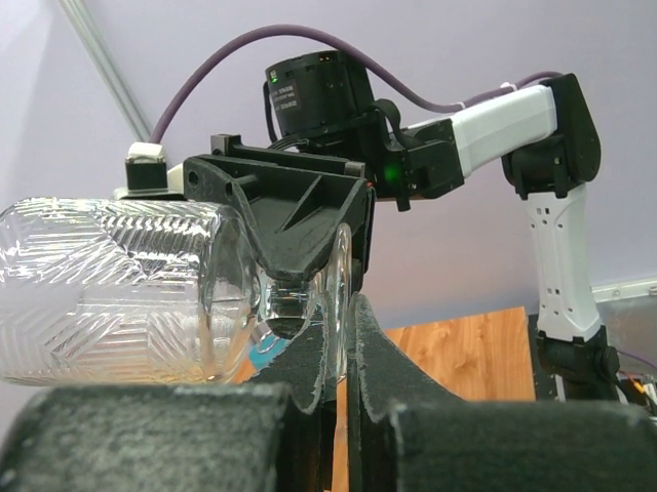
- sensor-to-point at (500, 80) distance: 74 centimeters
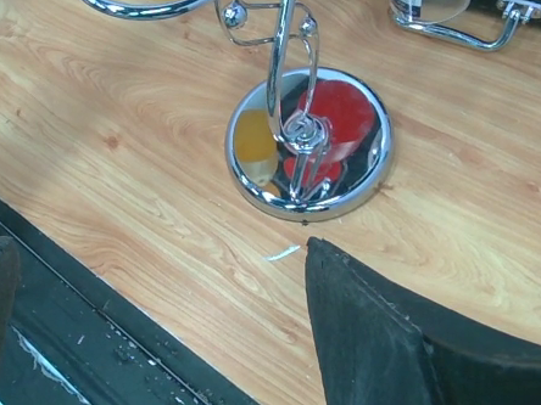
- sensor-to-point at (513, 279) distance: 43 centimeters
